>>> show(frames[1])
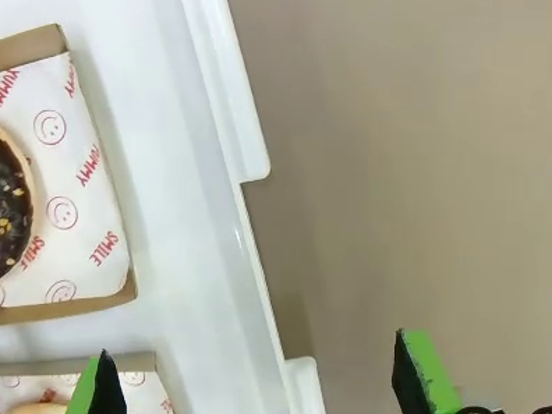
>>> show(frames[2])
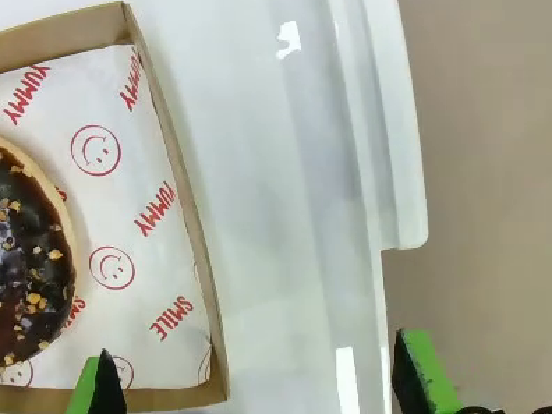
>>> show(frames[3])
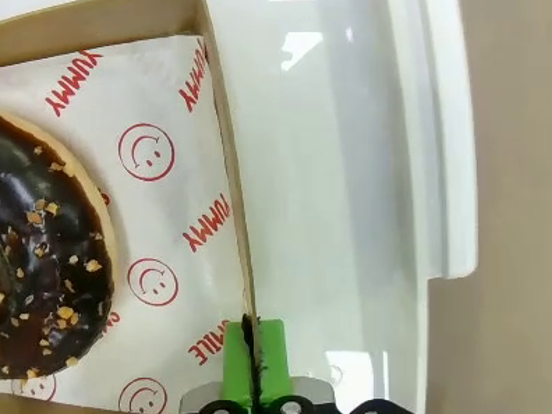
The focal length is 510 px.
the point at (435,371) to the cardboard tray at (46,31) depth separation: 70 mm
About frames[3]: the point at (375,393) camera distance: 183 mm
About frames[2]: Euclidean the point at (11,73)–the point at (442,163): 150 mm
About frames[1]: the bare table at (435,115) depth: 242 mm
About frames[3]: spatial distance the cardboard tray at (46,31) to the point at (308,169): 86 mm
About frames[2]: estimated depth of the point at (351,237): 168 mm
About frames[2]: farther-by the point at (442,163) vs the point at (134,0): 32 mm
